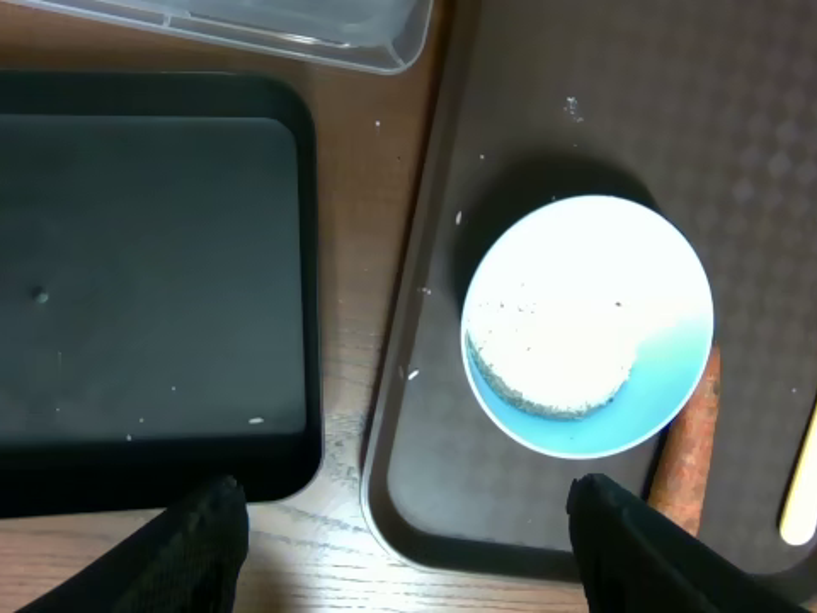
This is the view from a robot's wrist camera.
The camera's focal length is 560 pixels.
- Which half of a mirrored copy of this photo contains the bowl @ (591, 257), right or left?
= left
- Which side should I shove the black tray @ (87, 363) from, left or right, so it slides out of the frame across the closer side edge?
= right
